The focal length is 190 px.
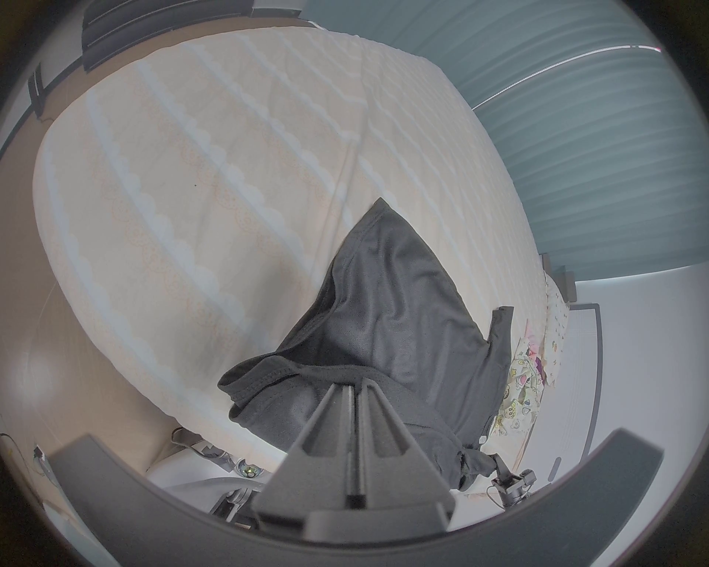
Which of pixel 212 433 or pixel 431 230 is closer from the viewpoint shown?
pixel 212 433

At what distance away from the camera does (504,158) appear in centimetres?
97.1

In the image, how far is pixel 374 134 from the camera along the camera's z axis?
0.794 ft

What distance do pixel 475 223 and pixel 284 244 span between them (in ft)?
1.36

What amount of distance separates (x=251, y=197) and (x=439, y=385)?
336mm

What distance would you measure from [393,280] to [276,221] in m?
0.14

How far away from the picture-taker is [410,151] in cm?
28.0

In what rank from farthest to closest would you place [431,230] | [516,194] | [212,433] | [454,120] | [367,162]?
[516,194]
[454,120]
[431,230]
[367,162]
[212,433]

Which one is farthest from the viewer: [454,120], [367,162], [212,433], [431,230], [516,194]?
[516,194]

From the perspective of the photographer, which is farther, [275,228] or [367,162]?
[367,162]

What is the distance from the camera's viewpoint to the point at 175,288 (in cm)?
11.3

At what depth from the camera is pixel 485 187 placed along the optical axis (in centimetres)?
46.8

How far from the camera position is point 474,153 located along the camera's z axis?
48.8cm

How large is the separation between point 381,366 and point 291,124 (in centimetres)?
29.3

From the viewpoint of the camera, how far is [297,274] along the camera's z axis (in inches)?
6.58

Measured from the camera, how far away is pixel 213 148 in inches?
5.16

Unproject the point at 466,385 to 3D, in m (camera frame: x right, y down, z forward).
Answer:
(0.210, 0.188, 0.298)

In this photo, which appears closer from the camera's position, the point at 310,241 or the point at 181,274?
the point at 181,274

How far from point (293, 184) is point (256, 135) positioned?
70mm

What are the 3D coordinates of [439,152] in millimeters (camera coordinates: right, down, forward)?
(184, -282, 340)

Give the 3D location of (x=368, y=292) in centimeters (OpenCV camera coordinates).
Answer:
(1.5, 0.9, 19.7)

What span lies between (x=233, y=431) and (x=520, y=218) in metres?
1.22

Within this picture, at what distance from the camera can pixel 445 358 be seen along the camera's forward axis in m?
0.27
